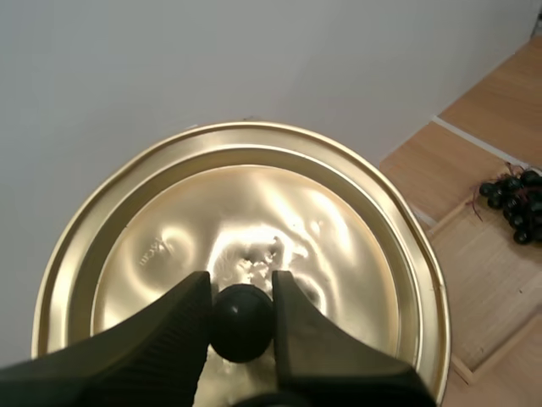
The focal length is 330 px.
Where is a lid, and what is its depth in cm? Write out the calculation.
Location: (241, 201)
Edges: (66, 229), (439, 272)
Apparent size = √((439 − 66)² + (272 − 229)²) = 375 px
Physical size ≈ 15.4 cm
Distance from the camera = focal length × physical size / apparent size = 330 × 15.4 / 375 = 13.6 cm
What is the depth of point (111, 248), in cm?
14.7
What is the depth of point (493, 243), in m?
0.462
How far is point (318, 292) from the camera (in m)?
0.138
